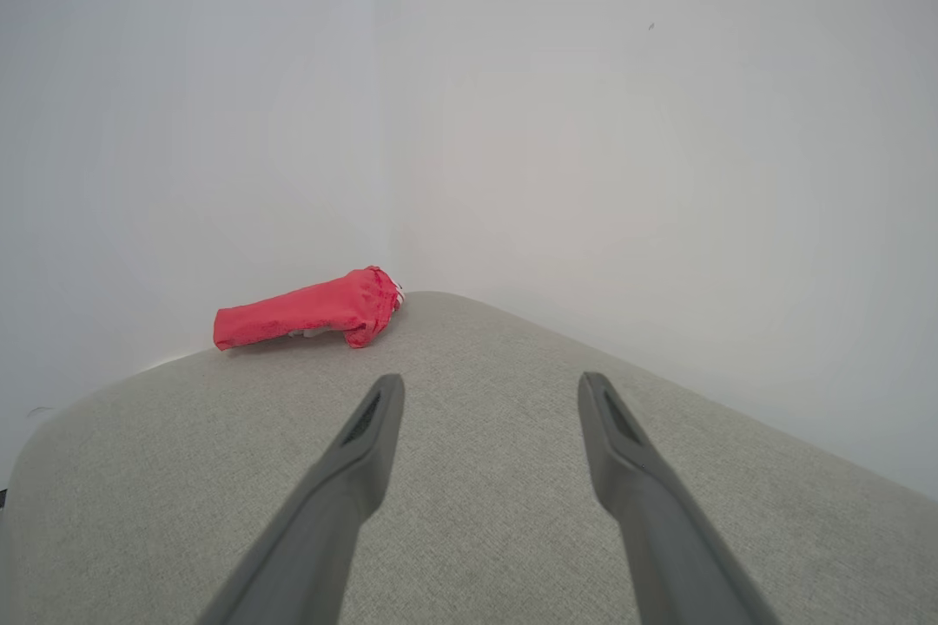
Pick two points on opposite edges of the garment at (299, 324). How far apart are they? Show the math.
Real size ≈ 20.2 cm
Edge pixels: (220, 348), (402, 295)
Apparent size = √((402 - 220)² + (348 - 295)²) = 190 px
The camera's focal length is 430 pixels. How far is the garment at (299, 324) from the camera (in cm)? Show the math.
Distance from the camera = focal length × real size / apparent size = 430 × 20.2 / 190 = 45.7 cm
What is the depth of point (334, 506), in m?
0.073
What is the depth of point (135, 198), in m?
0.688
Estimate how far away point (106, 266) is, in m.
0.690
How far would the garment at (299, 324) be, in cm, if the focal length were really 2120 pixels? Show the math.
Distance from the camera = focal length × real size / apparent size = 2120 × 20.2 / 190 = 225.4 cm
